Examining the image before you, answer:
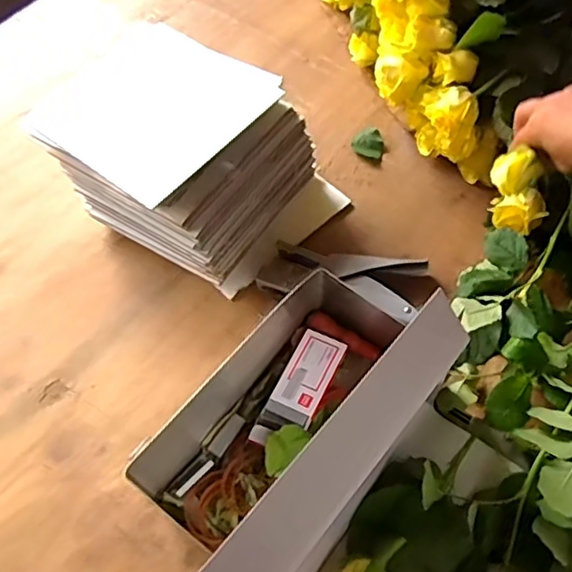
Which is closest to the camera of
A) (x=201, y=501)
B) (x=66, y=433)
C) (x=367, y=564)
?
(x=367, y=564)

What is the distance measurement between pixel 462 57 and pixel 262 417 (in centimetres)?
37.3

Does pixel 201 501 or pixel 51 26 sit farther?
pixel 51 26

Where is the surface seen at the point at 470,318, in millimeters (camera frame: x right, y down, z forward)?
(148, 26, 471)

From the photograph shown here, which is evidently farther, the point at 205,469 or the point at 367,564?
the point at 205,469

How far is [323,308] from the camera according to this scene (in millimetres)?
529

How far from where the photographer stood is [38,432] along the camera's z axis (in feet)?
1.758

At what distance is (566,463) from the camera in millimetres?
382

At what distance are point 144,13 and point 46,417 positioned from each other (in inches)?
21.73

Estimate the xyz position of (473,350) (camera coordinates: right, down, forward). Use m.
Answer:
(0.167, 0.056, 0.521)

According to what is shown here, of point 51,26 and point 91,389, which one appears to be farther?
point 51,26

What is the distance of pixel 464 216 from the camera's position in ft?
1.939

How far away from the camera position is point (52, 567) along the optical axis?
478 millimetres

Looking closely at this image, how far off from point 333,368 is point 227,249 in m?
0.144

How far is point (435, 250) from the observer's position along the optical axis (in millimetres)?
578

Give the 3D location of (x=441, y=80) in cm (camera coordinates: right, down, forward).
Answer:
(15.1, -19.5, 57.7)

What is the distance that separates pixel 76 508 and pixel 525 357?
368mm

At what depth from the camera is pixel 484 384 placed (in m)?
0.506

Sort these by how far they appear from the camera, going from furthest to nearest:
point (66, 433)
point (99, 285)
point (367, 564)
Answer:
point (99, 285) → point (66, 433) → point (367, 564)

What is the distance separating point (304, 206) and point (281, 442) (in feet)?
0.841

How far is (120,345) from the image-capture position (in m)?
0.569

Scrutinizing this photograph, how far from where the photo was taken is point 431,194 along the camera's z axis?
609 mm

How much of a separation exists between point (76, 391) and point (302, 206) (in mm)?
270
